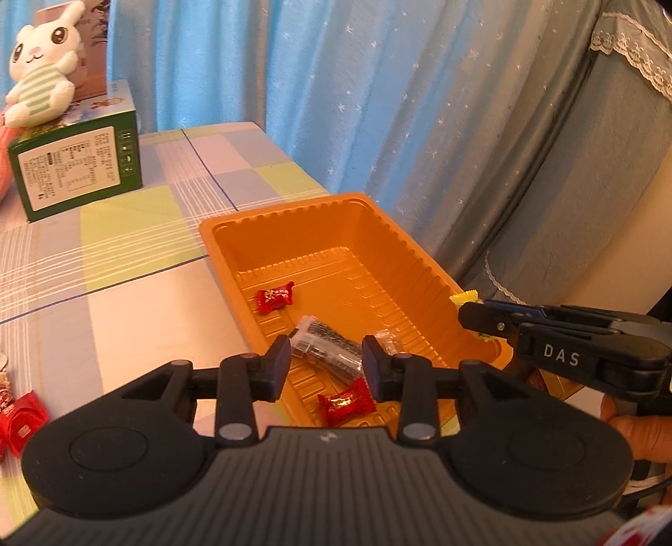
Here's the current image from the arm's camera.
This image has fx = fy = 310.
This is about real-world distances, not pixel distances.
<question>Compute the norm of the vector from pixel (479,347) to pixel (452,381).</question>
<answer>22.9 centimeters</answer>
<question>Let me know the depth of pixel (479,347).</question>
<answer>28.4 centimeters</answer>
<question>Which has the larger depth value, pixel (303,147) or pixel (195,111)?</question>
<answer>pixel (303,147)</answer>
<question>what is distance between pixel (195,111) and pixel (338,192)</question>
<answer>47.9 centimeters</answer>
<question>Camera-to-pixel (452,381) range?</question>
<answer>9.0 centimeters</answer>
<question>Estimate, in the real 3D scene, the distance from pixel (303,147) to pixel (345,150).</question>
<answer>12.0 centimeters</answer>
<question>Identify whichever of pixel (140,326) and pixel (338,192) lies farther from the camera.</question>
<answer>pixel (338,192)</answer>
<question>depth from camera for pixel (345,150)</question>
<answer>83.2 centimeters</answer>
